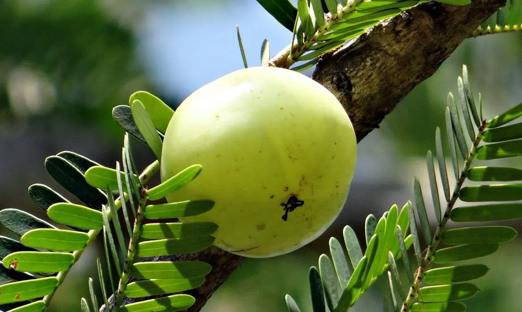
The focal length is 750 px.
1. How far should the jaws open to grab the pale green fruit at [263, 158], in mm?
Approximately 32 millimetres.
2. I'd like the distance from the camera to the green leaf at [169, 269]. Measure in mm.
Approximately 131 millimetres.
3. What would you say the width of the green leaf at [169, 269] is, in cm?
Approximately 0.3 centimetres.
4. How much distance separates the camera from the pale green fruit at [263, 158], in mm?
Approximately 120 millimetres.
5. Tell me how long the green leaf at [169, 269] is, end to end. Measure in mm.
Approximately 14 millimetres.
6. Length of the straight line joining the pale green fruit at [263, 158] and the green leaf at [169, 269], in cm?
Approximately 2.8 centimetres.
